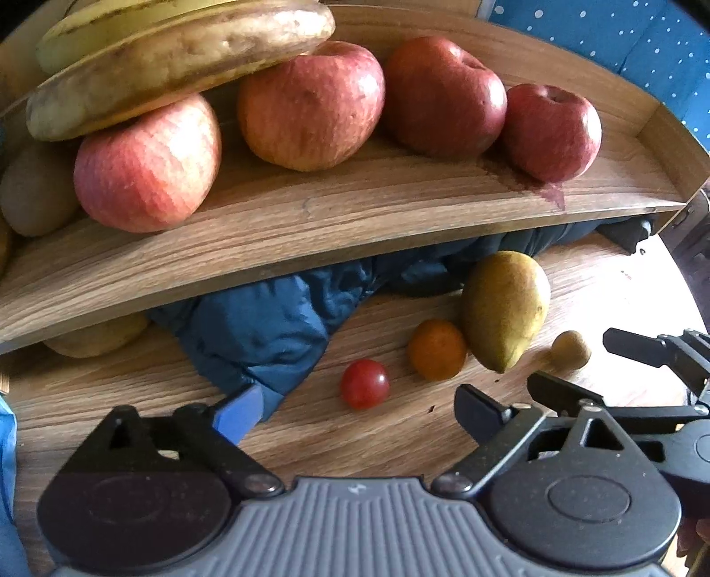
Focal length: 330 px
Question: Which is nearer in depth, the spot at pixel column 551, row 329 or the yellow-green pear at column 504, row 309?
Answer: The yellow-green pear at column 504, row 309.

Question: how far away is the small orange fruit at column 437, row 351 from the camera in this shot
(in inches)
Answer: ~6.4 in.

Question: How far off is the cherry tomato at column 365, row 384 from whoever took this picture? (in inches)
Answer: ~6.1 in.

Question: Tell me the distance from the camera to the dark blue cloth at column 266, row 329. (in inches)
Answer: ~5.7 in.

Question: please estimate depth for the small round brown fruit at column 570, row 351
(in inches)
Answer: ~6.9 in.

